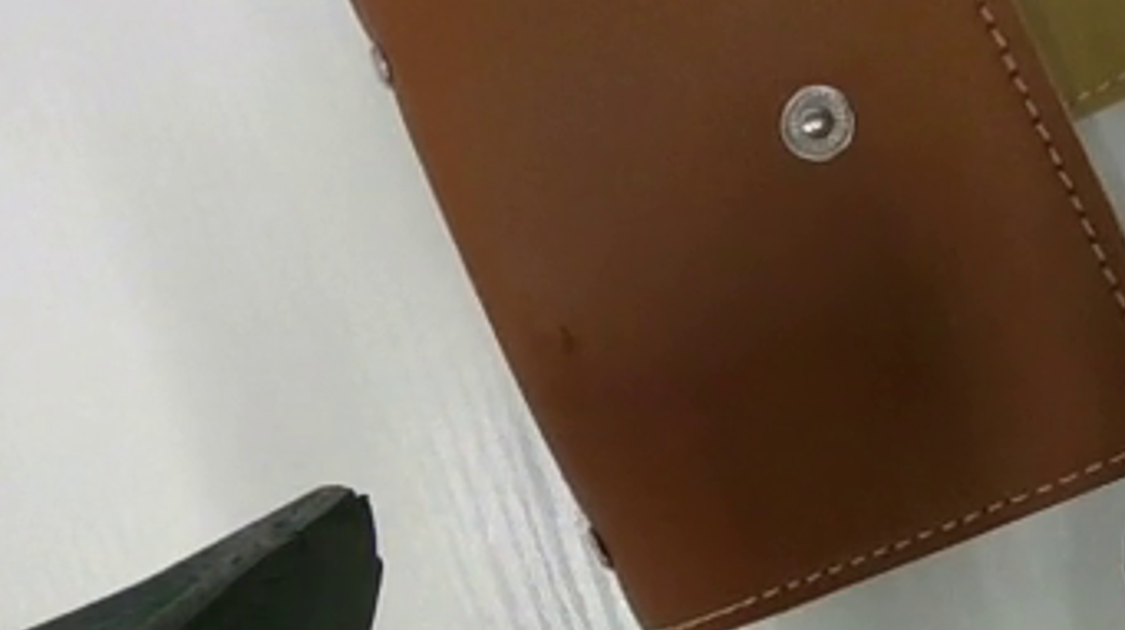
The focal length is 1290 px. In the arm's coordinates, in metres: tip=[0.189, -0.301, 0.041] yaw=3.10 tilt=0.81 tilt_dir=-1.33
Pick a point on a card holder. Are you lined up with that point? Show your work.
Card holder: at (790, 235)
Spot straight below the gripper: (773, 495)
Offset right in the image ≈ 0.002 m
Offset up in the image ≈ 0.032 m
Image right, in the arm's axes = (cos(yaw), sin(yaw)) = (cos(3.10), sin(3.10)) = (-0.999, 0.042)
Image up, in the arm's axes = (-sin(yaw), cos(yaw)) = (-0.042, -0.999)
Move = offset right × image right + offset up × image up = 0.002 × (-0.999, 0.042) + 0.032 × (-0.042, -0.999) = (-0.003, -0.032) m
Goal = tip + move = (0.189, -0.301) + (-0.003, -0.032) = (0.186, -0.333) m
Distance to move = √((-0.003)² + (-0.032)²) = 0.032 m
Lined up (within 0.02 m)? 0.032 ≥ 0.02, so no
